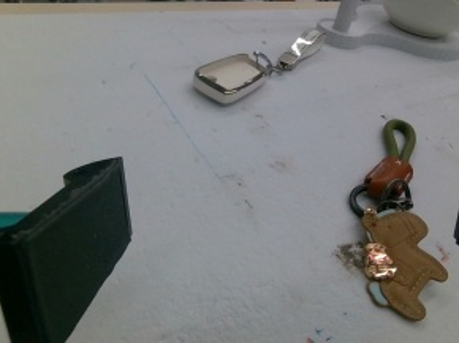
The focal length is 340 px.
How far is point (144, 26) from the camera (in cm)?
34.6
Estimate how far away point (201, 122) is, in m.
0.239
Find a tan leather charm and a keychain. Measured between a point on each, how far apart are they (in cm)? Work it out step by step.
Tan leather charm: at (399, 228), depth ≈ 18.3 cm
Keychain: at (401, 267), depth ≈ 17.0 cm
Offset across the image ≈ 1.7 cm
Depth offset = 18.3 - 17.0 = 1.3 cm
Straight-line distance = √(offset across the image² + depth offset²) = √(1.7² + 1.3²) = 2.1 cm
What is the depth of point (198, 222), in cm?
17.5
